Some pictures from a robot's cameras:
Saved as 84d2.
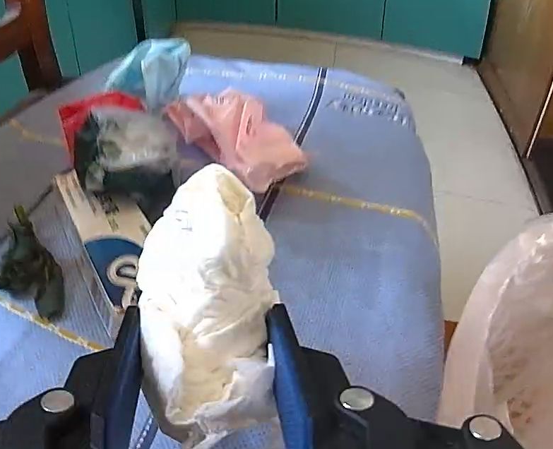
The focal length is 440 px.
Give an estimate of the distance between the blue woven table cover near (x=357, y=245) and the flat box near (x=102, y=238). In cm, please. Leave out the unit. 15
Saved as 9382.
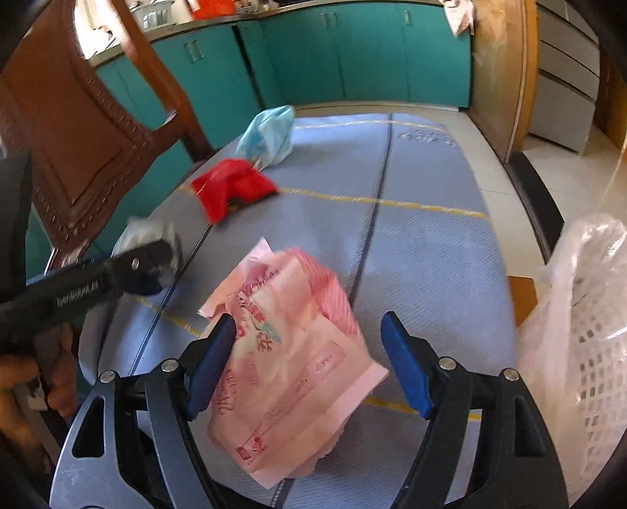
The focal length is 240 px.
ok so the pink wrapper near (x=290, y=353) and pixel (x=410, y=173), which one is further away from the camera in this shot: pixel (x=410, y=173)
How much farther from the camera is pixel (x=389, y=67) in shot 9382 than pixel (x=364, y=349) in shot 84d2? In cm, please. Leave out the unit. 87
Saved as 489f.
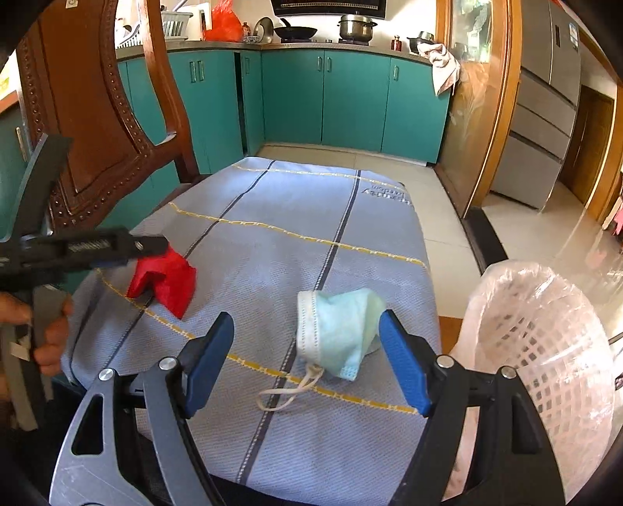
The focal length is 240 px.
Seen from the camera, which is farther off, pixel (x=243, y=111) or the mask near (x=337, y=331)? pixel (x=243, y=111)
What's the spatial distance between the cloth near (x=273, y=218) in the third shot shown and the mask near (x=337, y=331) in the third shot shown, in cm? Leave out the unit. 20
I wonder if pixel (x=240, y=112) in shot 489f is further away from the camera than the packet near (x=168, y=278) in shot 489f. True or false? True
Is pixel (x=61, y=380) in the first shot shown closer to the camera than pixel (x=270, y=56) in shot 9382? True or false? True
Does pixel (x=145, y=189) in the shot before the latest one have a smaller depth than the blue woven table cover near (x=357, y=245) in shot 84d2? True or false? False
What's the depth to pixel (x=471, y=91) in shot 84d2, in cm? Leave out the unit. 143
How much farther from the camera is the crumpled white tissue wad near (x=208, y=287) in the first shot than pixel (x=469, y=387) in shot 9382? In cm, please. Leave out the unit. 5
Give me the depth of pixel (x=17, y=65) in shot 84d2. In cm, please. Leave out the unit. 80
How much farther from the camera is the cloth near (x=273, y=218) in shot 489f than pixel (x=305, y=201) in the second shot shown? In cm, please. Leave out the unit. 8
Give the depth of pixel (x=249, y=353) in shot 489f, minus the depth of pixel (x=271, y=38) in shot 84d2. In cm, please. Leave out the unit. -145
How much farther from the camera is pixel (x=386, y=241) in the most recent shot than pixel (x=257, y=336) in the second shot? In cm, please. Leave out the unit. 17
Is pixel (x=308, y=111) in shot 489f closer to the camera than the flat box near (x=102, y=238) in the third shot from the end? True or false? False
